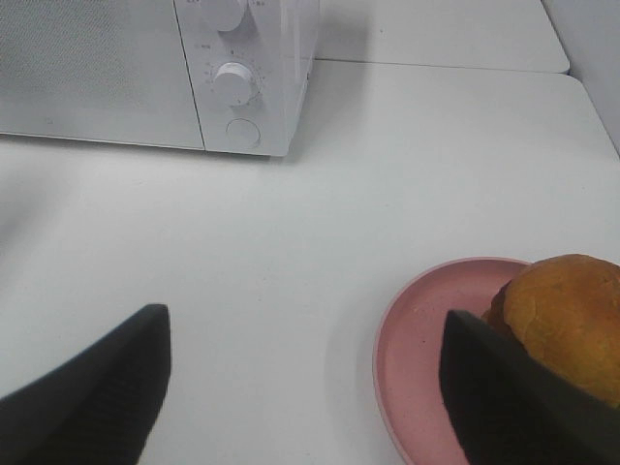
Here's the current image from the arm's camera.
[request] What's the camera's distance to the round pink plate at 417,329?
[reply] 37.6 centimeters.
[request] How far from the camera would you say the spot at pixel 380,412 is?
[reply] 34.4 centimeters.
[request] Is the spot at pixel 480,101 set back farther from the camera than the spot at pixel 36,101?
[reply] Yes.
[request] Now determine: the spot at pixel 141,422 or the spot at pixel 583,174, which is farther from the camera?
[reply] The spot at pixel 583,174.
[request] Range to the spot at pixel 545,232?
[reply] 45.6 centimeters.
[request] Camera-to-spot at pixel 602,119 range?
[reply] 57.5 centimeters.
